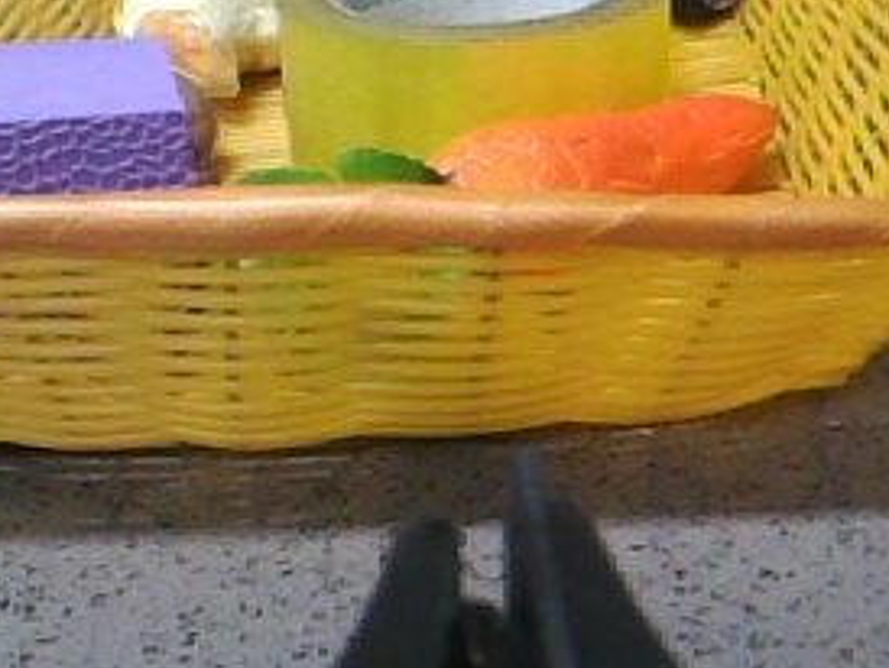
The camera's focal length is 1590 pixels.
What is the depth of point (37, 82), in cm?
32.9
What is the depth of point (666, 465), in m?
0.32
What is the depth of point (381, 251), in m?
0.27
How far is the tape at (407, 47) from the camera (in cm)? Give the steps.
Real size ≈ 10.2 cm
Opposite edges: (284, 69), (667, 21)
Size in the image = √((667 − 284)² + (69 − 21)²) = 386 px
Depth = focal length × real size / size in the image = 1590 × 10.2 / 386 = 42.0 cm
